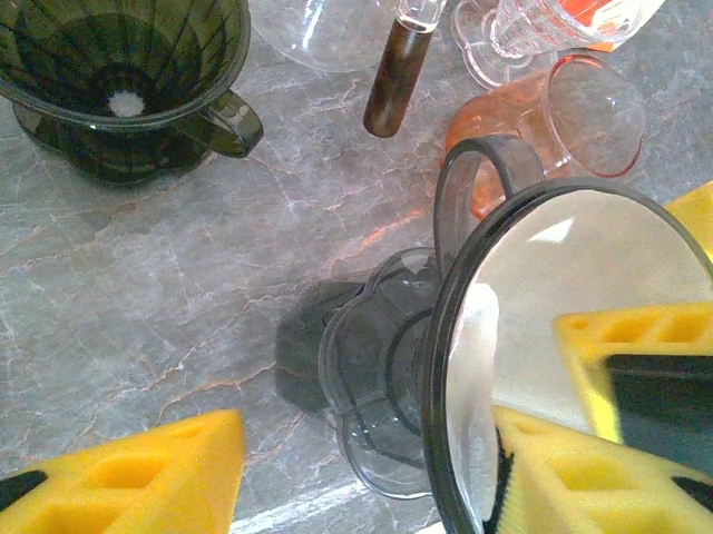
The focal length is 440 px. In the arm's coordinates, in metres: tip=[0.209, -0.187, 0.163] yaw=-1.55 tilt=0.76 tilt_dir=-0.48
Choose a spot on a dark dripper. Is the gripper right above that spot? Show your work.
Dark dripper: at (123, 78)
Going straight down, the gripper lands at: (239, 387)
Error right in the picture ~ -0.070 m
Error up in the picture ~ 0.159 m
Picture right, in the arm's axes = (cos(yaw), sin(yaw)) = (cos(-1.55), sin(-1.55)) = (0.021, -1.000)
Picture up, in the arm's axes = (-sin(yaw), cos(yaw)) = (1.000, 0.021)
Move = error right * picture right + error up * picture up = -0.070 * (0.021, -1.000) + 0.159 * (1.000, 0.021) = (0.158, 0.073) m
New position = tip + move = (0.209, -0.187) + (0.158, 0.073) = (0.367, -0.114) m
Distance to move = sqrt(0.158**2 + 0.073**2) = 0.174 m
Lined up (within 0.02 m)? 0.174 >= 0.02, so no
